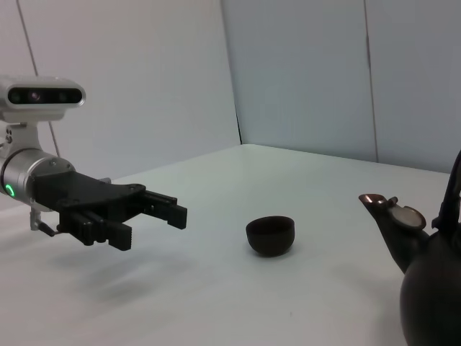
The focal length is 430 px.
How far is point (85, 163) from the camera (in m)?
0.85
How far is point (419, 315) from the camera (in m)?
0.23
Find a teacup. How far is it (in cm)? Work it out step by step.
Location: (270, 233)
Edges: (247, 236), (294, 236)
Apparent size = 294 − 247 = 47 px
Real size ≈ 4.8 cm
Distance from the camera = focal length × real size ÷ apparent size = 430 × 4.8 ÷ 47 = 43.9 cm
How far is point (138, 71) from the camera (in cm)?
87.2
